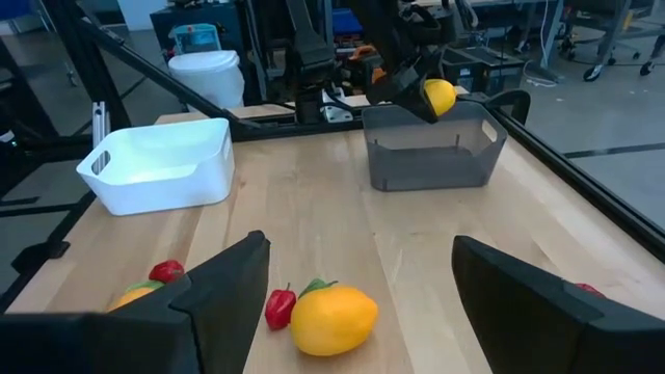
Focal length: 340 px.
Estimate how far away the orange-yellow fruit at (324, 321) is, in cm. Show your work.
Actual span: about 7.4 cm
Edges: (291, 321), (375, 321)
Span in the image = 375 - 291 = 84 px
Depth = focal length * actual span / span in the image = 340 * 7.4 / 84 = 30.0 cm
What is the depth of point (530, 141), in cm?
57.1
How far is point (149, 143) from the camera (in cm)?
56.2
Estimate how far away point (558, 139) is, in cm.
228.4
